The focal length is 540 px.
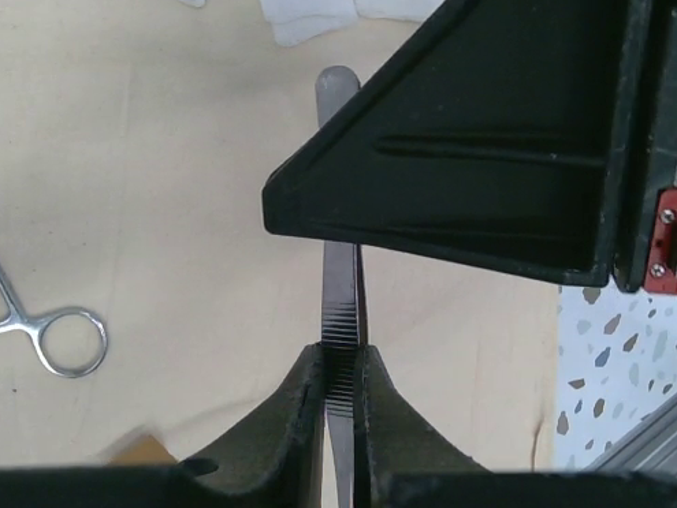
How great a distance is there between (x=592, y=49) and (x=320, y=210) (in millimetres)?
66

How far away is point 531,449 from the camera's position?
371 millimetres

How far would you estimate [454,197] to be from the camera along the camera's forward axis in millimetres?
115

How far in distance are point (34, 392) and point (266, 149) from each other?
5.76 inches

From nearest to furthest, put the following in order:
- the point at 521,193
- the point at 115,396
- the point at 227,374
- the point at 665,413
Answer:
the point at 521,193 < the point at 115,396 < the point at 227,374 < the point at 665,413

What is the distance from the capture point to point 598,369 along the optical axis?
0.395 meters

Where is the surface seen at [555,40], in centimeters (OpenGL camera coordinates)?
(4.1, 4.0, -9.8)

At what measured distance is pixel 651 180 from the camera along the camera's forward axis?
9.2cm

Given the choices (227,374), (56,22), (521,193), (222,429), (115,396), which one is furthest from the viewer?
(227,374)

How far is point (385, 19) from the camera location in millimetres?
269

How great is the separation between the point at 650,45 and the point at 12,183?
0.223 m

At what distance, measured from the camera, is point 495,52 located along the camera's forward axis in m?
0.103

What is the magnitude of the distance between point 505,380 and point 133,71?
280 millimetres

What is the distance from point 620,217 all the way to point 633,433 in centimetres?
41.5

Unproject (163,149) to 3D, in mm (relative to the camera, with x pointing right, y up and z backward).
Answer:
(-76, 46, -238)

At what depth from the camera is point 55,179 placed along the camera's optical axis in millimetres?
223

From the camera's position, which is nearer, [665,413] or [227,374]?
[227,374]

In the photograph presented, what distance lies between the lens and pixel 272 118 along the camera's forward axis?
0.255 m

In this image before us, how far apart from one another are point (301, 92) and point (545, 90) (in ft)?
0.568

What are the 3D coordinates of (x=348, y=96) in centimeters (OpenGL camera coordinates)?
(0.2, 3.5, -11.9)

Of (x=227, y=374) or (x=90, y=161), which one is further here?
(x=227, y=374)

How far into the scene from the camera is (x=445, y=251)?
115 millimetres

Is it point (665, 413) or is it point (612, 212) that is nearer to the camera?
point (612, 212)
